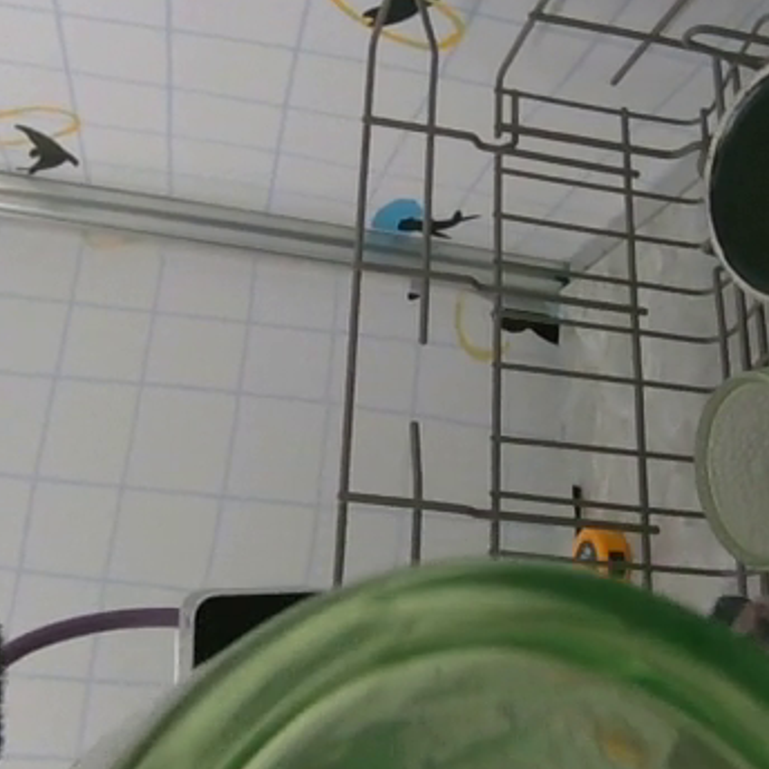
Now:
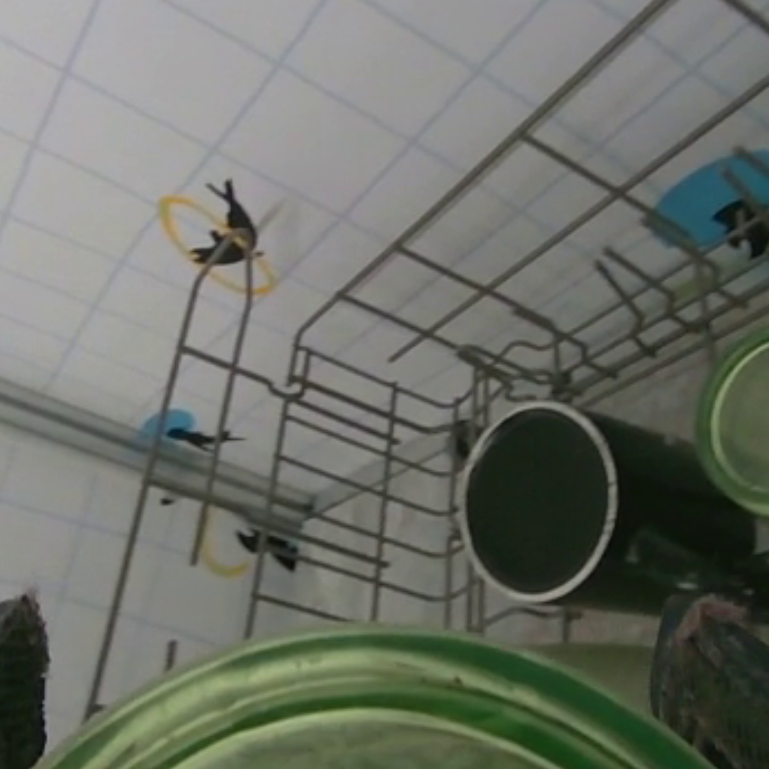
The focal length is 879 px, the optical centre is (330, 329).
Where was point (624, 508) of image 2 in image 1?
out of view
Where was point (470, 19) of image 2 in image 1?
out of view
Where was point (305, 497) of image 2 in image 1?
[559, 264]
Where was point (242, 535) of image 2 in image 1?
[496, 317]
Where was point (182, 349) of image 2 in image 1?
[369, 122]
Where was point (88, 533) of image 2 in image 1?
[342, 339]
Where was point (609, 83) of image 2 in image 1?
out of view
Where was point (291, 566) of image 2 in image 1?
[554, 339]
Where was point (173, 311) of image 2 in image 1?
[365, 90]
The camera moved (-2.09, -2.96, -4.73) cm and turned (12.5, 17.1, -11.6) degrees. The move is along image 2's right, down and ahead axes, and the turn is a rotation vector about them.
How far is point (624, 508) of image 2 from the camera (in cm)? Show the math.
Same point in image 1: out of view, so can't triangulate
Estimated depth ≈ 31.8 cm
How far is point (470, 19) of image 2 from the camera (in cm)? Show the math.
Same point in image 1: out of view, so can't triangulate
Estimated depth ≈ 41.3 cm
